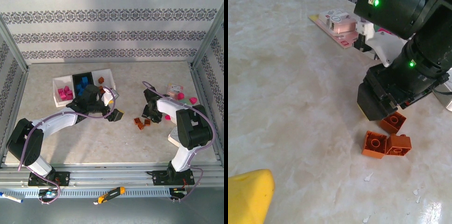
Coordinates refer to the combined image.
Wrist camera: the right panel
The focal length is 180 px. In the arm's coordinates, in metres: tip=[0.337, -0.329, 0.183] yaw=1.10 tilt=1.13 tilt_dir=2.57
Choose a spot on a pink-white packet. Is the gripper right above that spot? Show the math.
Pink-white packet: at (339, 25)
Where the gripper would land: (333, 222)
Gap right in the picture ≈ -0.033 m (measured parallel to the ground, though from here the point appears right of the landing spot)
Gap up in the picture ≈ 0.385 m
Picture right, in the arm's axes = (cos(yaw), sin(yaw)) = (cos(1.10), sin(1.10)) = (0.454, 0.891)
Picture up, in the arm's axes = (-sin(yaw), cos(yaw)) = (-0.891, 0.454)
Move = gap right × picture right + gap up × picture up = -0.033 × (0.454, 0.891) + 0.385 × (-0.891, 0.454) = (-0.358, 0.145) m
Goal = tip + move = (0.337, -0.329) + (-0.358, 0.145) = (-0.021, -0.184) m
Distance to move = √((-0.358)² + 0.145²) = 0.386 m
Lined up (within 0.02 m)? 0.386 ≥ 0.02, so no
